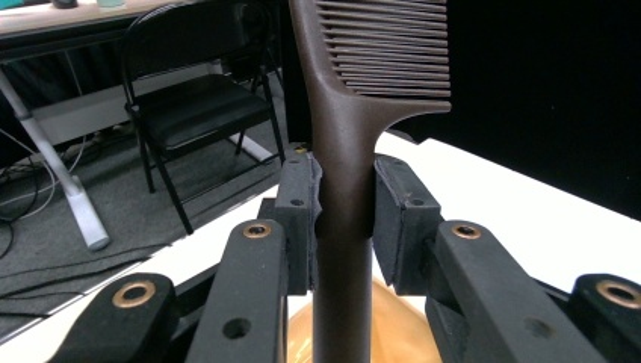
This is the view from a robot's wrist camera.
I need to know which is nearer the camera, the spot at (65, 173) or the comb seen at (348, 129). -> the comb seen at (348, 129)
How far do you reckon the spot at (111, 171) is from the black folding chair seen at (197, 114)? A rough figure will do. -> ~82 cm
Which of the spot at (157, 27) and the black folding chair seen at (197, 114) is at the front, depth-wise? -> the spot at (157, 27)
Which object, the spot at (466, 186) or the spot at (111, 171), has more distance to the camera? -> the spot at (111, 171)
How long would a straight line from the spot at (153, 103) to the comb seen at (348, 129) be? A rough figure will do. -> ~118 cm
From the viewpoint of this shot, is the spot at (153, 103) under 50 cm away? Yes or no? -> no
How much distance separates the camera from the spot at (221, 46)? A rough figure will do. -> ~94 cm
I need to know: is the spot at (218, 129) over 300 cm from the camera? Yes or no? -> no
